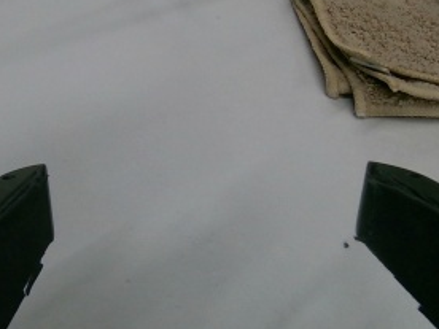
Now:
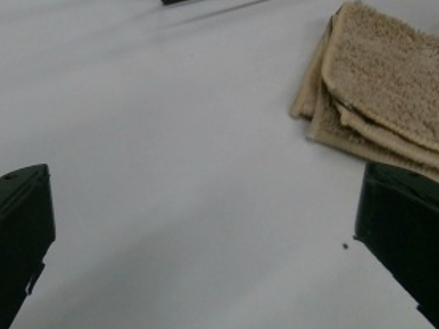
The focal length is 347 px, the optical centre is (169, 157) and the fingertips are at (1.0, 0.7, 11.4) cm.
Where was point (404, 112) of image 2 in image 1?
[420, 57]
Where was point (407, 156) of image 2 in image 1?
out of view
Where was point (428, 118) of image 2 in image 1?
out of view
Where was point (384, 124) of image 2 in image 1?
[419, 77]
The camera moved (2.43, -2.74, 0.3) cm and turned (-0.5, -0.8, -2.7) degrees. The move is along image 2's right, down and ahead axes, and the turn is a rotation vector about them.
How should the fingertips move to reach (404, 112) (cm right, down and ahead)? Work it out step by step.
Match in image 1: (420, 57)
Lens distortion: small
With the camera's turn undone = (420, 57) rotated by (0.5, 0.8, 2.7) degrees = (433, 65)
Disparity in y = 65 − 112 = -47 px
Pixels from centre = 65 − 157 = -92 px
Depth = (focal length × move down − pixels from centre × move ahead) / disparity = (347 × (-2.74) − (-92) × 0.3) / (-47) = (-950.78 − (-27.6)) / (-47) = -923.18 / (-47) = 19.6 cm
Right of the camera ≈ 13.5 cm
Down from the camera ≈ -2.6 cm
From the fingertips = (right, down, depth) − fingertips = (13.5, -2.6, 19.6) − (1.0, 0.7, 11.4) = (12.5, -3.3, 8.2) cm
Between the fingers? no
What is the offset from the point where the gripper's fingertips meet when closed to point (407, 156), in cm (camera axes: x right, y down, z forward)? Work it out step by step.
Match in image 1: out of view, so can't triangulate
Estimated depth ≈ 18.4 cm
Right of the camera ≈ 12.8 cm
Down from the camera ≈ -0.1 cm
From the fingertips = (right, down, depth) − fingertips = (12.8, -0.1, 18.4) − (1.0, 0.7, 11.4) = (11.8, -0.8, 7.0) cm
Between the fingers? no
